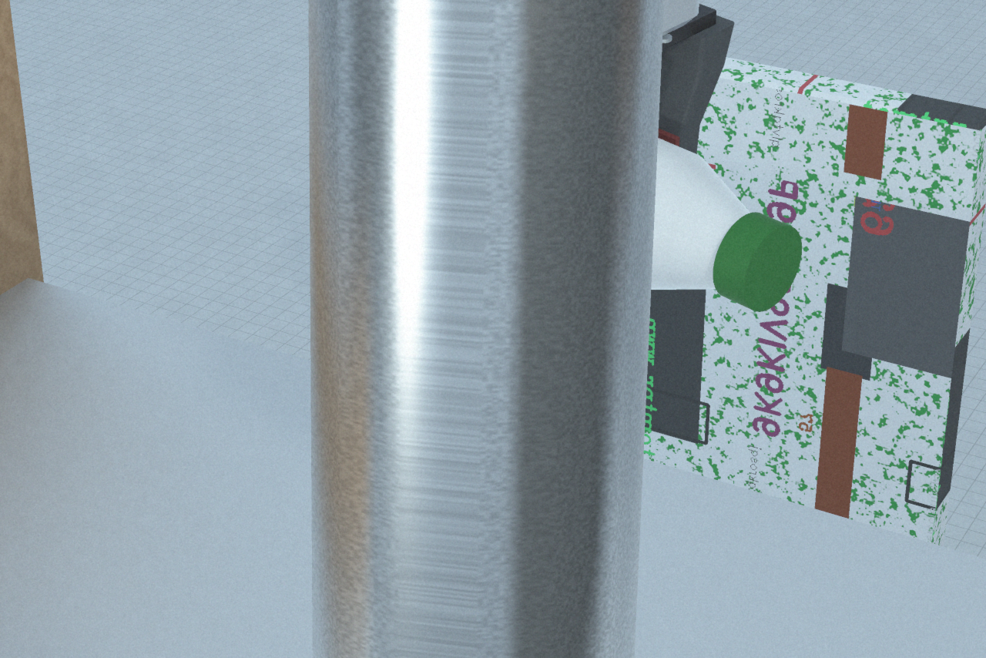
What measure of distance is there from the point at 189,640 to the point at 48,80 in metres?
3.02

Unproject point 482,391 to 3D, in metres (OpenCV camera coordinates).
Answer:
(-0.002, 0.010, 0.337)

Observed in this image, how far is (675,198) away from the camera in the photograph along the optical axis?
688 mm

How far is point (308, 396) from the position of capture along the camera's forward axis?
1.05 metres

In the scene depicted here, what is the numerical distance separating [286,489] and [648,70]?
0.66m

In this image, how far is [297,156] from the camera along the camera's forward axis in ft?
11.42

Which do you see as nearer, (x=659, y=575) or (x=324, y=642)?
(x=324, y=642)

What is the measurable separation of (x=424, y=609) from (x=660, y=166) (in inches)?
14.34

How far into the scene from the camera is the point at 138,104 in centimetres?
367.2

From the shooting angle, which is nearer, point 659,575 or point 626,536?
point 626,536

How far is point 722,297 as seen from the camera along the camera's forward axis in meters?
2.03

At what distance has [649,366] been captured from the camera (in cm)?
210.8

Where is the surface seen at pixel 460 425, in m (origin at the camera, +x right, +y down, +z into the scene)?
(-0.005, 0.016, 0.339)

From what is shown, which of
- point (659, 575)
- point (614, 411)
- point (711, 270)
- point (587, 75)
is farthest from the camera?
point (659, 575)

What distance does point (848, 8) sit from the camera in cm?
407.4

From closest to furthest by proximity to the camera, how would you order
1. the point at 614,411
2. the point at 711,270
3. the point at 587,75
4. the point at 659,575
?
1. the point at 587,75
2. the point at 614,411
3. the point at 711,270
4. the point at 659,575

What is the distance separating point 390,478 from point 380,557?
1.5 cm

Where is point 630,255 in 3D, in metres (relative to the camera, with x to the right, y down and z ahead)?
(0.023, -0.012, 0.344)

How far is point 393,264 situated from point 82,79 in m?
3.54

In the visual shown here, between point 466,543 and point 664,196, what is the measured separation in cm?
35.8

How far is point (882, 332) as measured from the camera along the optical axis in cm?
195.5

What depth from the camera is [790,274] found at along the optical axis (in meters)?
0.69

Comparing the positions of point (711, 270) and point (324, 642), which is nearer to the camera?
point (324, 642)
